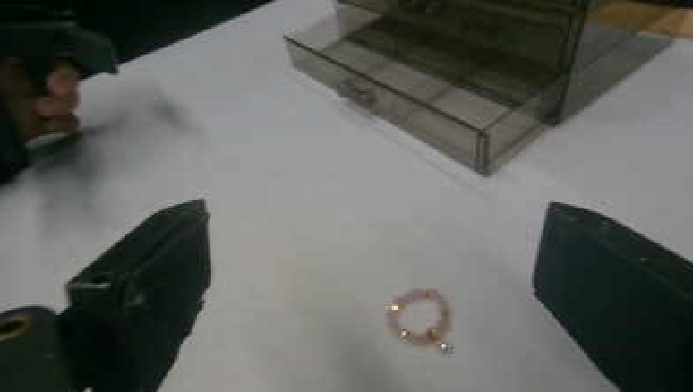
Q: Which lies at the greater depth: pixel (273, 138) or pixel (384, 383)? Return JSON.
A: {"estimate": "pixel (273, 138)"}
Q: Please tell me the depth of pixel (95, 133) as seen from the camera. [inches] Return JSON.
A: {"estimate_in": 13.7}
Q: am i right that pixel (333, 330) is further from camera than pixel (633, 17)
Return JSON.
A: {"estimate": false}
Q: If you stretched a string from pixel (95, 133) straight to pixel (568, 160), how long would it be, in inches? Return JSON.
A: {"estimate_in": 15.0}
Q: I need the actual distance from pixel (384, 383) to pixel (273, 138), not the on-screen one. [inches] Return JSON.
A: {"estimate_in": 7.6}
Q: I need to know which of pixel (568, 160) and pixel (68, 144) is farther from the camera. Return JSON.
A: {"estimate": "pixel (68, 144)"}
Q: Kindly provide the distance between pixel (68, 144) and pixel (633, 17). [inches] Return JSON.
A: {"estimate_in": 17.2}
